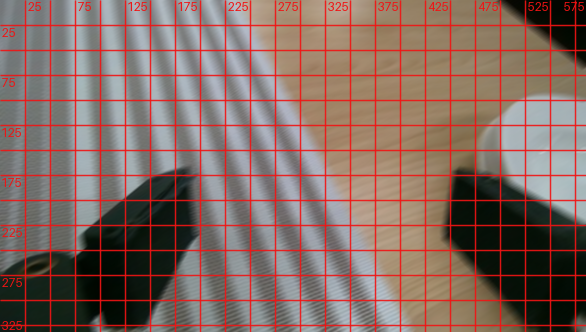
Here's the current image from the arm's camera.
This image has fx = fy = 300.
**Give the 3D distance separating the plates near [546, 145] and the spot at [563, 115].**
3.3 cm

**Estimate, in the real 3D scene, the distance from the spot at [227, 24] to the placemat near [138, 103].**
12.8 cm

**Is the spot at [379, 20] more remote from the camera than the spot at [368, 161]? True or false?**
True

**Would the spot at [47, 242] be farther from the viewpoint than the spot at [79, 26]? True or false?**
False

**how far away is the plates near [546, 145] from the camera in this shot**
22.5 cm

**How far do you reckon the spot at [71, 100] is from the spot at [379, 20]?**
33.2 cm

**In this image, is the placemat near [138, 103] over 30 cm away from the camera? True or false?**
False

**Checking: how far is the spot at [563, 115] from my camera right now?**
23.4 cm

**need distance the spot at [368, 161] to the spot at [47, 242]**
19.7 cm

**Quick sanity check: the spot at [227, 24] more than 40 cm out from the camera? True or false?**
False

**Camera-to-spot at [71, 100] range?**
19.3 cm

